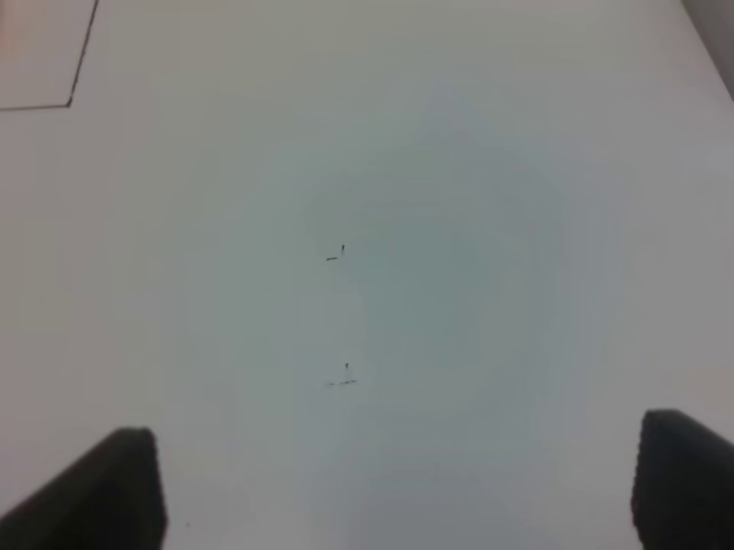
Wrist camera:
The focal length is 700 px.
Need depth of pixel (x=299, y=317) from the camera.
0.408m
In this picture, how far from the camera is pixel (x=287, y=240)?
0.440m
Compare the depth of pixel (x=354, y=123) and pixel (x=369, y=315). Which is farther?
pixel (x=354, y=123)
